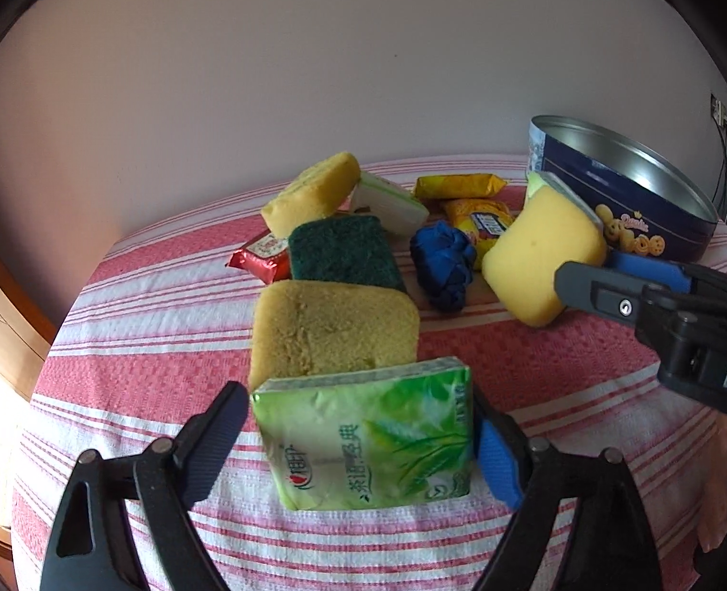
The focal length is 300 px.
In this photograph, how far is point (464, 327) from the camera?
0.154 metres

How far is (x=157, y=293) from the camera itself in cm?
21.7

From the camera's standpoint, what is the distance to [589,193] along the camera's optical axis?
0.178 meters

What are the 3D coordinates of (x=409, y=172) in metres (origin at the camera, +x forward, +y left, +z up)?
(0.302, -0.052, 0.136)

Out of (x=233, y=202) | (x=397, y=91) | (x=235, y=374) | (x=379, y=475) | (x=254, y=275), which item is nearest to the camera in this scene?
(x=379, y=475)

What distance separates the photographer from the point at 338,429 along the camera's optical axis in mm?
80

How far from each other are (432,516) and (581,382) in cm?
10.0

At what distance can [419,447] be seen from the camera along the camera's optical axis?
0.261 ft

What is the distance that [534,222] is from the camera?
13.1cm

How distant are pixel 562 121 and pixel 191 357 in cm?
48.9

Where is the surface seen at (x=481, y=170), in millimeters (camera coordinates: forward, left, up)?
(294, -136, 143)

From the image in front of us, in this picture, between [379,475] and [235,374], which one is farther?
[235,374]

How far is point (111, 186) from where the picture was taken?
0.292 meters

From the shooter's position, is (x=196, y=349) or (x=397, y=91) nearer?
(x=196, y=349)

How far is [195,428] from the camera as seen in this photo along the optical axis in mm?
72

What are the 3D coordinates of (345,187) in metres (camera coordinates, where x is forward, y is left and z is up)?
(0.168, 0.011, 0.065)

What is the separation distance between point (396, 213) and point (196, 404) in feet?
0.547

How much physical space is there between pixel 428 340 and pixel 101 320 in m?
0.303

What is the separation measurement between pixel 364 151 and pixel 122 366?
342mm

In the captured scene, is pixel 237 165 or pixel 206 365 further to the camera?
pixel 237 165

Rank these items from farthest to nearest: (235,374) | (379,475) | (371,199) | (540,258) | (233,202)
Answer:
(233,202)
(371,199)
(235,374)
(540,258)
(379,475)

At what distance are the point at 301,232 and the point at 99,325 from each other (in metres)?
0.242

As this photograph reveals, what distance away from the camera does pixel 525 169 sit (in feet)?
0.960
